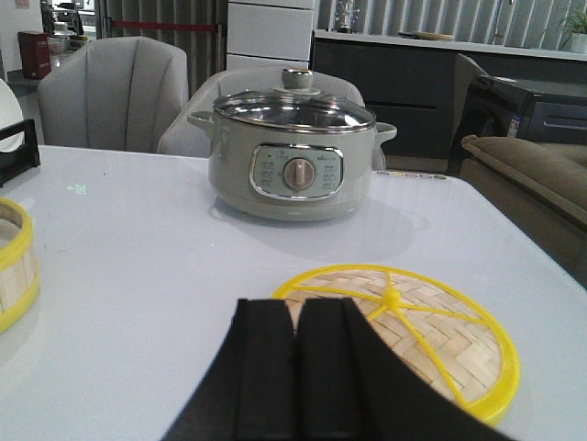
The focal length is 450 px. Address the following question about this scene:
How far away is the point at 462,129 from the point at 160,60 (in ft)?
4.912

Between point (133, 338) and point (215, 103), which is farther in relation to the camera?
point (215, 103)

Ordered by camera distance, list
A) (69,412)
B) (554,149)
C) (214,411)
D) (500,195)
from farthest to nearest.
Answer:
(554,149)
(500,195)
(69,412)
(214,411)

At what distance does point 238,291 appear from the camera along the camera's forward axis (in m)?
0.468

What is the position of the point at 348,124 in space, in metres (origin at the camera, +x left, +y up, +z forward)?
(-0.076, 0.113, 0.601)

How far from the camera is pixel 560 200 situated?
117.3cm

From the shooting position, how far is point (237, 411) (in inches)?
2.97

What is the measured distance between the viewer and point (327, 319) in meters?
0.107

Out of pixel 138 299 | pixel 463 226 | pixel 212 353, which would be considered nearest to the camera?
pixel 212 353

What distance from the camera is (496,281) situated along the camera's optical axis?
534mm

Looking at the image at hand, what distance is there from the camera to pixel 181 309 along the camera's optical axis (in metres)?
0.433

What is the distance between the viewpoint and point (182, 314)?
16.78 inches

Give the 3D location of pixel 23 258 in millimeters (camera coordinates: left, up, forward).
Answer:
(236, -43, 403)

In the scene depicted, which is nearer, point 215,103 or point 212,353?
point 212,353

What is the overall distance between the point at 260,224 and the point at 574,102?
159.2cm

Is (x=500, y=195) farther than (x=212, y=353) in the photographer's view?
Yes

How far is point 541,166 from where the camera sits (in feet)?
4.299

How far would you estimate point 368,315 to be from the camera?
1.262ft

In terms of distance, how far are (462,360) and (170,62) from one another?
4.345 feet

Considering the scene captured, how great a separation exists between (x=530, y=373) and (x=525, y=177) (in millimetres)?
1091

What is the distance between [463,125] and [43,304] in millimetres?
2174

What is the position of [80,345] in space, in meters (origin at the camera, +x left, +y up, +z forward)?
(0.174, -0.113, 0.377)

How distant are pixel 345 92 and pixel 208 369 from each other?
973 millimetres
